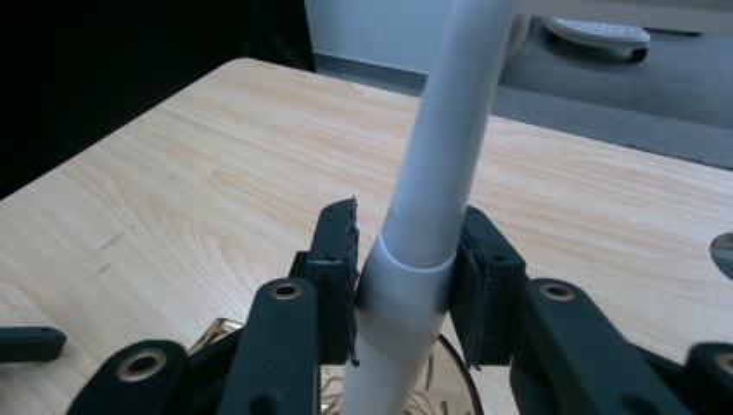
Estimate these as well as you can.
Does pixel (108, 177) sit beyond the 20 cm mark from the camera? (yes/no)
yes
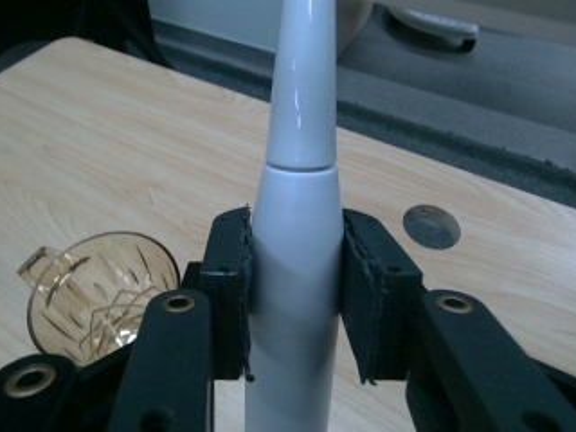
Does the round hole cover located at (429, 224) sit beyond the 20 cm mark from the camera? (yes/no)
yes
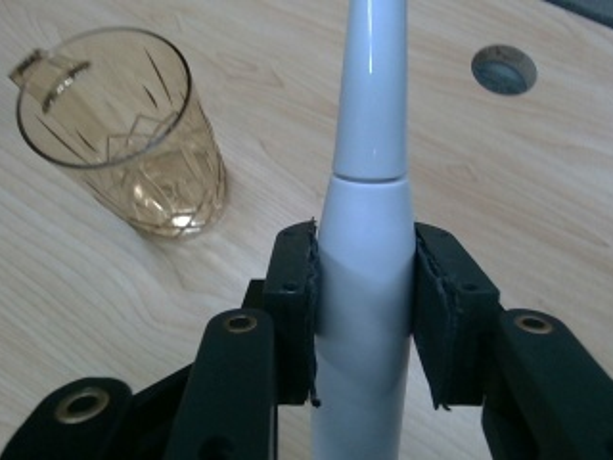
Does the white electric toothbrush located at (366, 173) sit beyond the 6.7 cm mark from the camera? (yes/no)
yes
